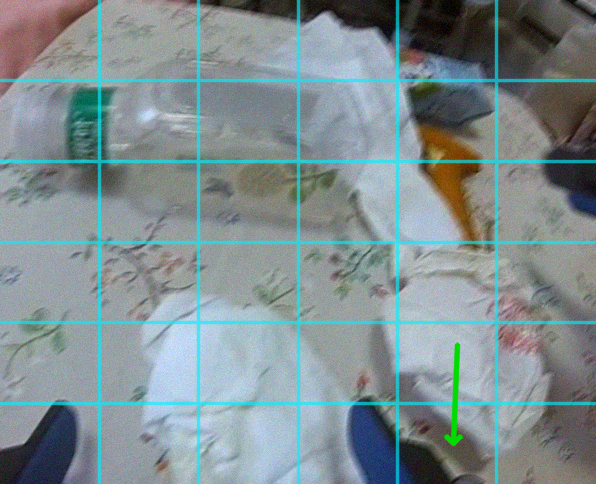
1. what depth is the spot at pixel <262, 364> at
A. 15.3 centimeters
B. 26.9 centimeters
A
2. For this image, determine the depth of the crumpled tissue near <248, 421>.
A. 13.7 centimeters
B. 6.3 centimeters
A
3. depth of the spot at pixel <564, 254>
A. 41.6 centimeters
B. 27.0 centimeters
B
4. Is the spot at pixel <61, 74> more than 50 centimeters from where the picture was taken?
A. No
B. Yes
A
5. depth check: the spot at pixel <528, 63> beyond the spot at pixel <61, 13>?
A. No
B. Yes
B
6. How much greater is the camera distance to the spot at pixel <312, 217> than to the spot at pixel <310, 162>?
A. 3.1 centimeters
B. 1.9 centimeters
A
